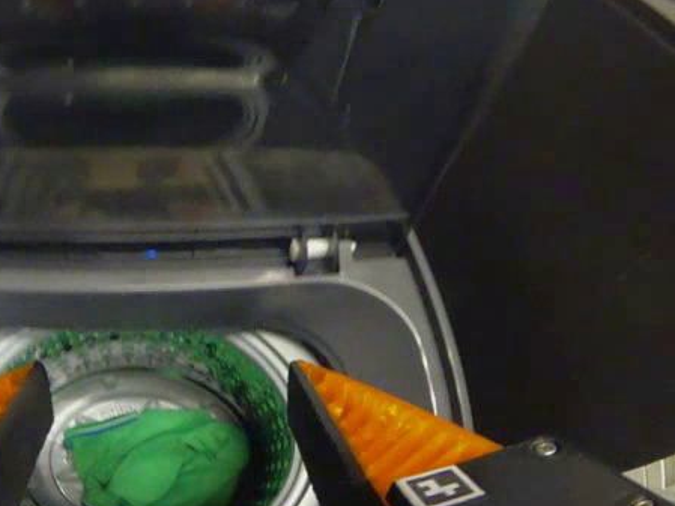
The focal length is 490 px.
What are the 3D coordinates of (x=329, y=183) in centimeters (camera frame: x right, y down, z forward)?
(-0.4, -4.5, 27.9)

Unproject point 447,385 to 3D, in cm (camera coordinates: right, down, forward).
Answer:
(7.5, 9.8, 30.5)

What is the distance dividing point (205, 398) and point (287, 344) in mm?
72

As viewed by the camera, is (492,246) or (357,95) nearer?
(357,95)

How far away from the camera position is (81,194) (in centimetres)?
22.8

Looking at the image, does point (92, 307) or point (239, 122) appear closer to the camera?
point (239, 122)

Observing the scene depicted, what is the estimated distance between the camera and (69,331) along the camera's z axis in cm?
29.0

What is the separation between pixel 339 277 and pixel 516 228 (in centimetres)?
13.6

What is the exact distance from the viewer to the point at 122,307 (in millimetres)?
280

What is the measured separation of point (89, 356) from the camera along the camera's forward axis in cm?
29.3

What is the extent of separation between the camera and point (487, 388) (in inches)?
14.29

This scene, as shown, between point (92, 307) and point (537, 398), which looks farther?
point (537, 398)

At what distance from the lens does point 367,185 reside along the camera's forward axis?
291 millimetres

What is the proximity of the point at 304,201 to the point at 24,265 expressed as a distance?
0.173 meters

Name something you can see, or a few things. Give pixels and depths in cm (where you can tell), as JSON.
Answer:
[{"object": "raised lid", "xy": [125, 62], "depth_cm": 16.7}, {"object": "green clothes", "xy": [158, 470]}]

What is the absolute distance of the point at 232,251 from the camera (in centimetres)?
30.2

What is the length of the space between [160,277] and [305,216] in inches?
3.82

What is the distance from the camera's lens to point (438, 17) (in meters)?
0.197
